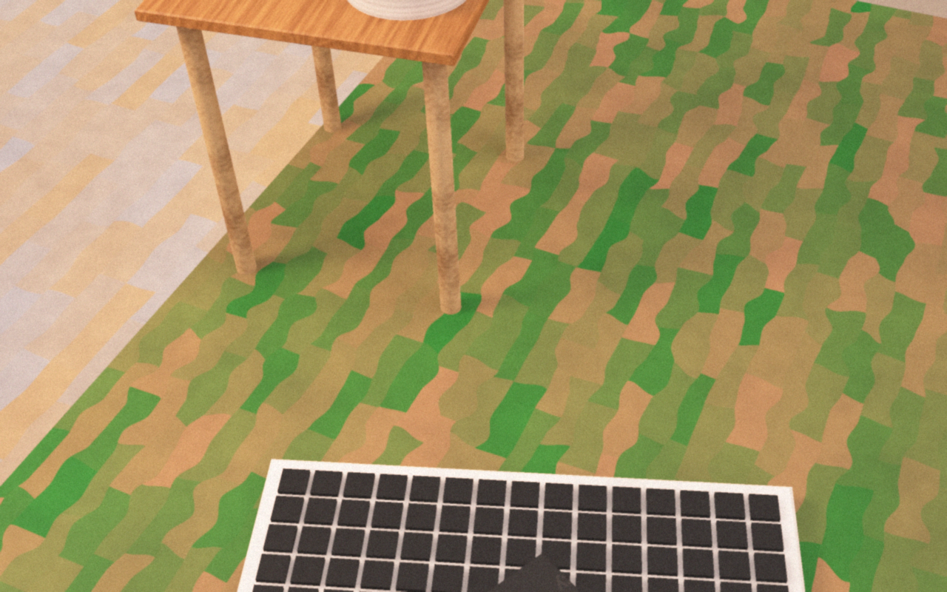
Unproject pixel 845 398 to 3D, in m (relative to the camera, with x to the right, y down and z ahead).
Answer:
(0.230, 0.063, 0.714)

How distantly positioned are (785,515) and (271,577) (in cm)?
28.3

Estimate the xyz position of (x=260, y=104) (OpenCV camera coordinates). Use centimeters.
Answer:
(-42.0, -37.8, 228.4)

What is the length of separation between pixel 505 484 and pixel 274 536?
0.132 m

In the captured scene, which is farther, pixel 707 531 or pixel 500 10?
pixel 500 10

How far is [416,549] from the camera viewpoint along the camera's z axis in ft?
2.065

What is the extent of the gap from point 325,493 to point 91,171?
1.660 meters

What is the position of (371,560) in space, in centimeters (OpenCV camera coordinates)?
(-5.5, 14.3, 62.5)

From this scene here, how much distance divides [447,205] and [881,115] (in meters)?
0.404

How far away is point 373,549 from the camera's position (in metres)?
0.630

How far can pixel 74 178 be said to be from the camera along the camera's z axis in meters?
2.141

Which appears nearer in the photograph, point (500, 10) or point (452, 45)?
point (452, 45)

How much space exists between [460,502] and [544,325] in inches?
6.26

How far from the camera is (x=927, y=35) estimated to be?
0.987 m

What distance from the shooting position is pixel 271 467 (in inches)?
26.60

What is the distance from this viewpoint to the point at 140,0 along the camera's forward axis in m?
2.573

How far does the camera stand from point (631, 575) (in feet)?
2.025

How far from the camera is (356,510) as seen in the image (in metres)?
0.648

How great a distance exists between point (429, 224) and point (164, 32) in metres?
1.827

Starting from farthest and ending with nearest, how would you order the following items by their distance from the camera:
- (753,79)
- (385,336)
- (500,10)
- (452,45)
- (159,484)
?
1. (500,10)
2. (753,79)
3. (385,336)
4. (159,484)
5. (452,45)

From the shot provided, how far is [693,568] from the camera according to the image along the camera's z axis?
0.616 m

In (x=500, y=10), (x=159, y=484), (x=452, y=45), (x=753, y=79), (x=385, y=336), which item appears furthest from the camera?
(x=500, y=10)

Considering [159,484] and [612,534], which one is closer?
[612,534]
